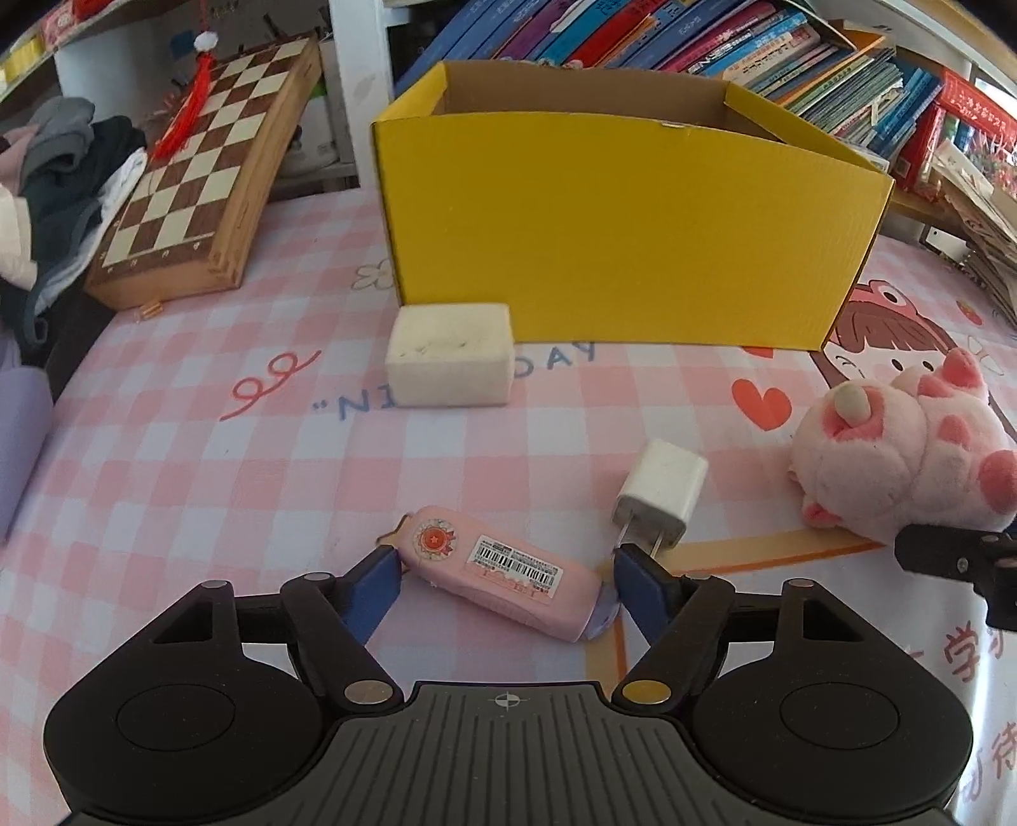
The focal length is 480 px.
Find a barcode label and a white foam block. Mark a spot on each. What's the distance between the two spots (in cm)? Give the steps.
Barcode label: at (527, 575), depth ~ 14.5 cm
White foam block: at (450, 354), depth ~ 19.3 cm
Difference across the image ~ 8.4 cm
Depth difference = 19.3 - 14.5 = 4.8 cm
Straight-line distance = sqrt(difference across the image**2 + depth difference**2) = sqrt(8.4**2 + 4.8**2) = 9.7 cm
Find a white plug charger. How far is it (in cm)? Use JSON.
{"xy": [655, 503], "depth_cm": 15.1}
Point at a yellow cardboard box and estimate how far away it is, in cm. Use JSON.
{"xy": [620, 204], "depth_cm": 17.1}
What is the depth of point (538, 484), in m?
0.19
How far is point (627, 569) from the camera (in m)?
0.13
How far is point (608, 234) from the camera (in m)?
0.18
